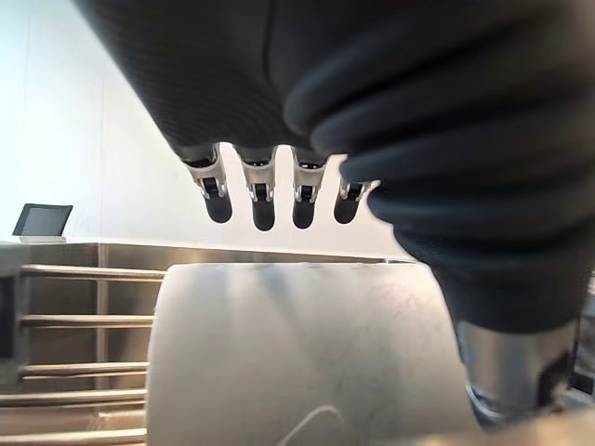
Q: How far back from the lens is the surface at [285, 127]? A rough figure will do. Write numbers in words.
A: three inches
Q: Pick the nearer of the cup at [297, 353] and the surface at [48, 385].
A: the cup at [297, 353]
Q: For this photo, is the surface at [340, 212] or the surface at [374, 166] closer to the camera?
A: the surface at [374, 166]
